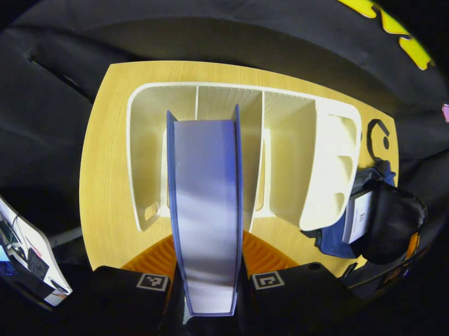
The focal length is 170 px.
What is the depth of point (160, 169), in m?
0.33
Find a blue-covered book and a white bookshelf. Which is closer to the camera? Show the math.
Blue-covered book: pixel (207, 205), depth: about 10.0 cm
White bookshelf: pixel (330, 168), depth: about 21.1 cm
Comparison: 10.0 < 21.1
Answer: blue-covered book
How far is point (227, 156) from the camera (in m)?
0.10
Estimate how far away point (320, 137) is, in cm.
20.2
